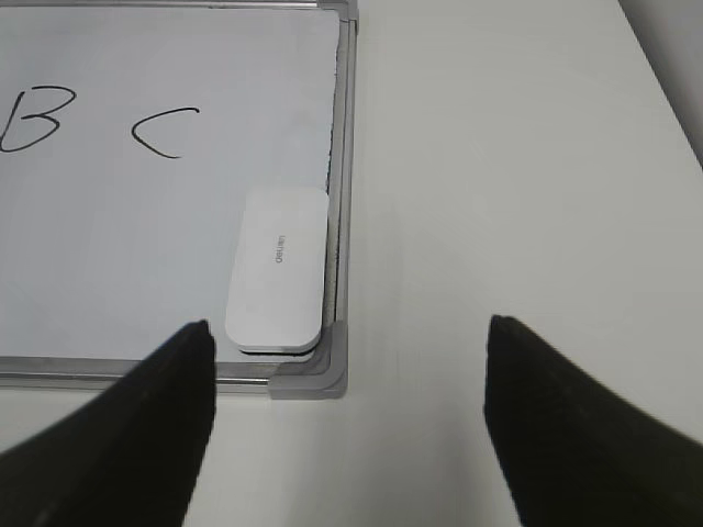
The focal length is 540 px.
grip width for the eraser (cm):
6.2
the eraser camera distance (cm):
35.9
